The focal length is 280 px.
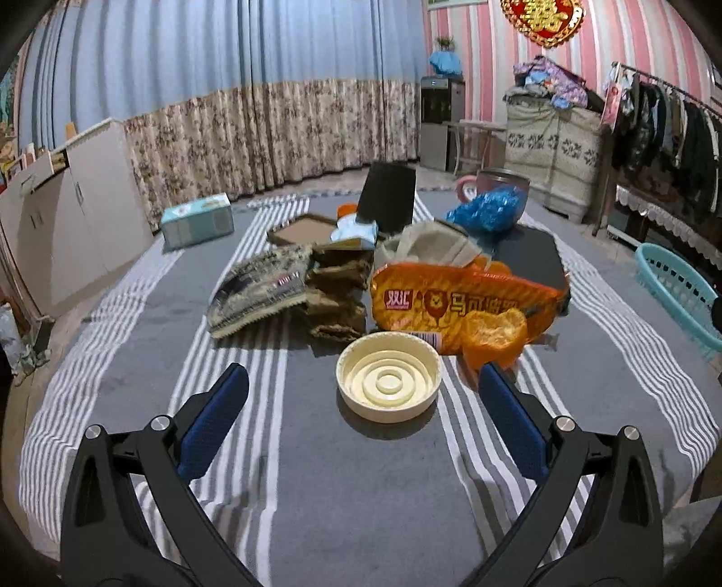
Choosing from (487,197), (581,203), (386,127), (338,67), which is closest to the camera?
(487,197)

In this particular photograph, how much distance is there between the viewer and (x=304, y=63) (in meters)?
1.769

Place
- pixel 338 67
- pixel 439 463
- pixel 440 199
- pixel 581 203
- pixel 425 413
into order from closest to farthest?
1. pixel 439 463
2. pixel 425 413
3. pixel 440 199
4. pixel 581 203
5. pixel 338 67

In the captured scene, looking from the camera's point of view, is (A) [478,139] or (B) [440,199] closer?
(B) [440,199]

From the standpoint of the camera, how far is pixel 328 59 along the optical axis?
1850 millimetres

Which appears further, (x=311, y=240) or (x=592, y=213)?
(x=592, y=213)

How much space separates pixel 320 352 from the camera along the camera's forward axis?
188 millimetres

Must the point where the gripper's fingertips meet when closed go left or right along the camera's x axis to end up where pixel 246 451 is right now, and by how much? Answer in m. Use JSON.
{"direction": "left", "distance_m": 0.063}

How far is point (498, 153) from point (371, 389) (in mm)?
2720

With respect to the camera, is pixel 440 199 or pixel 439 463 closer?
pixel 439 463

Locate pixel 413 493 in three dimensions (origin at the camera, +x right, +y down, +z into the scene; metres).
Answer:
(0.025, 0.100, 0.106)

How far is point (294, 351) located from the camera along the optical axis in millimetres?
189

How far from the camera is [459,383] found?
161mm

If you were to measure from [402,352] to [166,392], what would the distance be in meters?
0.171

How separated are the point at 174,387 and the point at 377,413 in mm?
144

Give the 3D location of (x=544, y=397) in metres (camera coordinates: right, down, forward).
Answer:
(0.119, 0.071, 0.142)

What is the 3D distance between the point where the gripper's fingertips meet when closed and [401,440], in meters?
0.052

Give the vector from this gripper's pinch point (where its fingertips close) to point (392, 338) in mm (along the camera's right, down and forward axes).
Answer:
(21, -2, 46)

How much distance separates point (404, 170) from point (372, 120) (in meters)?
2.579

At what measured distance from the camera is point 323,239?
12.72 inches

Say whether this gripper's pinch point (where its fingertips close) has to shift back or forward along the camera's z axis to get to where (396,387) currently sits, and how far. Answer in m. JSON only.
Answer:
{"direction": "forward", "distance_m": 0.025}

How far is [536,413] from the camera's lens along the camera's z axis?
6.8cm

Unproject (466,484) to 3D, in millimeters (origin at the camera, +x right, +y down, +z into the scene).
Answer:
(52, 98, 106)

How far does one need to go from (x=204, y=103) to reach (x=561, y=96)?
2.569 meters

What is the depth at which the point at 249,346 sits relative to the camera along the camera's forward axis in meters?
0.193

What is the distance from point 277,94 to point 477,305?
7.818ft

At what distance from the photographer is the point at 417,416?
144 mm
